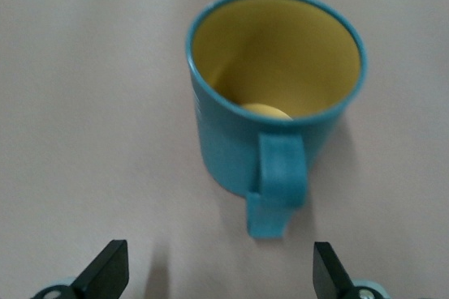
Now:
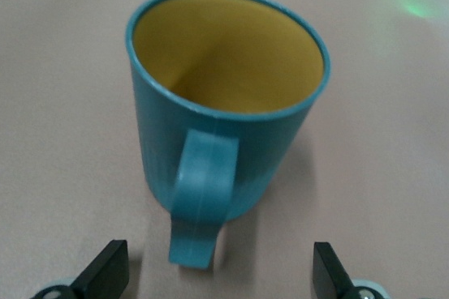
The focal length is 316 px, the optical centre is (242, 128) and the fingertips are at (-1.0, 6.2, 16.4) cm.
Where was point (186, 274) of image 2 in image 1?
[261, 244]
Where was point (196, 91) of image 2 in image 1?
[237, 85]
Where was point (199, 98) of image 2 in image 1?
[241, 92]
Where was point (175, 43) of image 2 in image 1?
[219, 49]
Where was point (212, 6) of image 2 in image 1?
[247, 9]
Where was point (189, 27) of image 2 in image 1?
[229, 33]
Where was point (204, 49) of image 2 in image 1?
[242, 48]
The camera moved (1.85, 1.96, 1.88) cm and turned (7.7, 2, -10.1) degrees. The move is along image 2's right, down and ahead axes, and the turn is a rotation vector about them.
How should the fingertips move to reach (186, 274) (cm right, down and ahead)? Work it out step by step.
Same point in image 1: (261, 244)
Lens distortion: small
Without the rotation = (261, 244) rotated by (-7.7, -2, 10.1) degrees = (225, 295)
Disparity in x = 225 − 186 = 39 px
Pixels from centre = 225 − 242 = -17 px
Depth = (focal length × move right − pixels from centre × move ahead) ÷ disparity = (316 × 1.85 − (-17) × 1.88) ÷ 39 = (584.6 − (-31.96)) ÷ 39 = 616.56 ÷ 39 = 15.8 cm
Right of the camera = (x − centre x) × depth ÷ focal length = (186 − 242) × 15.8 ÷ 316 = -2.8 cm
Down from the camera = (y − centre y) × depth ÷ focal length = (274 − 128) × 15.8 ÷ 316 = 7.3 cm
From the fingertips = (right, down, depth) − fingertips = (-2.8, 7.3, 15.8) − (-1.0, 6.2, 16.4) = (-1.8, 1.1, -0.6) cm
Between the fingers? maybe
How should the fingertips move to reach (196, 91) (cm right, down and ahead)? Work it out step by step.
Same point in image 1: (237, 85)
Lens distortion: small
Without the rotation = (237, 85) rotated by (-7.7, -2, 10.1) degrees = (230, 126)
Disparity in y = 126 − 91 = 35 px
Pixels from centre = 126 − 128 = -2 px
Depth = (focal length × move down − pixels from centre × move ahead) ÷ disparity = (316 × 1.96 − (-2) × 1.88) ÷ 35 = (619.36 − (-3.76)) ÷ 35 = 623.12 ÷ 35 = 17.8 cm
Right of the camera = (x − centre x) × depth ÷ focal length = (196 − 242) × 17.8 ÷ 316 = -2.6 cm
Down from the camera = (y − centre y) × depth ÷ focal length = (91 − 128) × 17.8 ÷ 316 = -2.1 cm
From the fingertips = (right, down, depth) − fingertips = (-2.6, -2.1, 17.8) − (-1.0, 6.2, 16.4) = (-1.6, -8.3, 1.4) cm
Between the fingers? no
